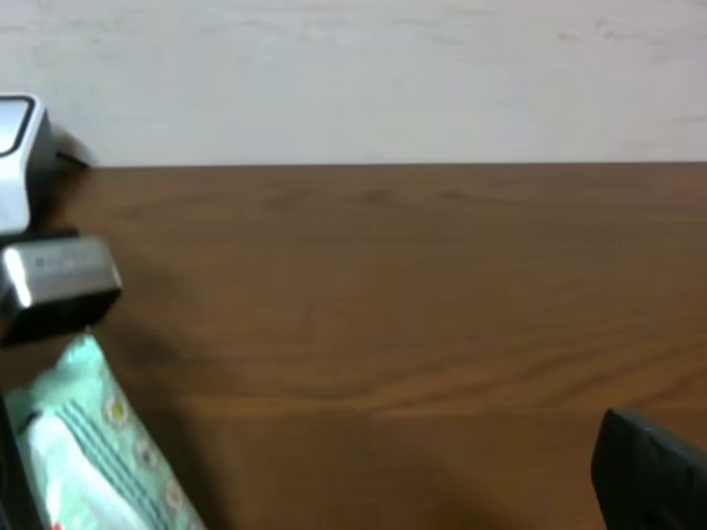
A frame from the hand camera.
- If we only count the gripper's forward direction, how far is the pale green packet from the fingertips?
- 6.0cm in the pointing direction.
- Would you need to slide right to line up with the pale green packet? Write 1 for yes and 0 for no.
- 0
